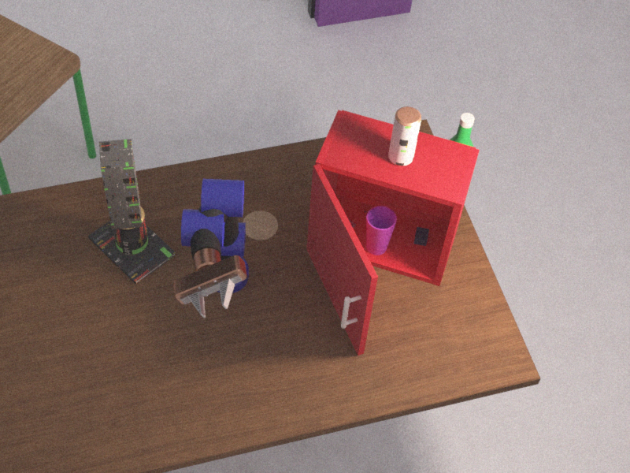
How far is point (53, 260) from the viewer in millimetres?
2387

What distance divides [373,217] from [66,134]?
1650mm

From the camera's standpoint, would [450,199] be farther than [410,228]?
No

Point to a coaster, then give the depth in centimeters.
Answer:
[261, 225], 246.7 centimeters

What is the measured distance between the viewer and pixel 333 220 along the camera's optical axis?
215.9cm

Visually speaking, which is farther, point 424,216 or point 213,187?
point 424,216

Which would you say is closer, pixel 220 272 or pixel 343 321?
pixel 220 272

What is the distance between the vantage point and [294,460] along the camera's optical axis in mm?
3001

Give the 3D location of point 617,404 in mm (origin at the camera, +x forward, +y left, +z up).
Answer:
(3157, -913, -508)

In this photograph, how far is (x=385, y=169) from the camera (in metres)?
2.186

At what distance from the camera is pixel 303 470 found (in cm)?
298.6

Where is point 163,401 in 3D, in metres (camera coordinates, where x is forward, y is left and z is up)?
(2.199, 0.319, -0.347)

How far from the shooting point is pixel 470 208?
3.557 m

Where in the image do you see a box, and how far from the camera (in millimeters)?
(120, 184), 2172 millimeters

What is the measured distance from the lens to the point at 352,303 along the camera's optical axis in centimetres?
220.6

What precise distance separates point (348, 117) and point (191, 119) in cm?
155.2

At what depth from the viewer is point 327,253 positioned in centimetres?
227.2

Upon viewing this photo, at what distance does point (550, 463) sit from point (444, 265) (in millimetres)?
1006

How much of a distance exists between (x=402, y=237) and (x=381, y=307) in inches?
7.52
